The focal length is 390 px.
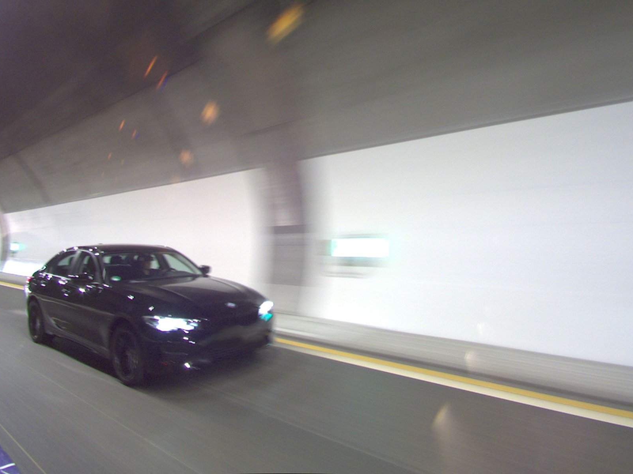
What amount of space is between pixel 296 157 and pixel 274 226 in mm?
1543

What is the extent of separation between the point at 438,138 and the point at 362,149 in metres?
1.29

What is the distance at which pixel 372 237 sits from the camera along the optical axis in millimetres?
7031

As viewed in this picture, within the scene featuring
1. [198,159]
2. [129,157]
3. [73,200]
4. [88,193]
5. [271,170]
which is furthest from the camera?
[73,200]

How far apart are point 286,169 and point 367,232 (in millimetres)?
2179

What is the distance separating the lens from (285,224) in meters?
8.25

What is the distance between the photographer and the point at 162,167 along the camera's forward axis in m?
10.3

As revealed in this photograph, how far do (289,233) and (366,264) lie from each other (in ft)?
6.20

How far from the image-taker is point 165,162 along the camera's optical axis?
1009 cm

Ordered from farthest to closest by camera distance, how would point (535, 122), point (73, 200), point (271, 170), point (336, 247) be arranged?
point (73, 200), point (271, 170), point (336, 247), point (535, 122)

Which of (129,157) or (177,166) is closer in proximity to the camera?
(177,166)

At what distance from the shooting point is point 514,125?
5555 millimetres

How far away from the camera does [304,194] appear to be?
785cm

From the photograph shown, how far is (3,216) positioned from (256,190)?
1844 centimetres

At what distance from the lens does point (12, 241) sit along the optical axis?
19301 mm

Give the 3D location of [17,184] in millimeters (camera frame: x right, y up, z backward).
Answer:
(-13218, 2245, -16515)

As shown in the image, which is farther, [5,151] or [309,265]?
[5,151]

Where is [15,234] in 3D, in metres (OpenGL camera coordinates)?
(-15.27, 0.14, -18.96)

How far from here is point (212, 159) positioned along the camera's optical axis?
29.8ft

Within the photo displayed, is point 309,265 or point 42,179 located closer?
point 309,265

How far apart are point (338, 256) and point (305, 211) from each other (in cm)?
118

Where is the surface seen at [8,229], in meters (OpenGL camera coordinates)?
(-16.10, 0.37, -19.53)

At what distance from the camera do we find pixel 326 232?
7.62m
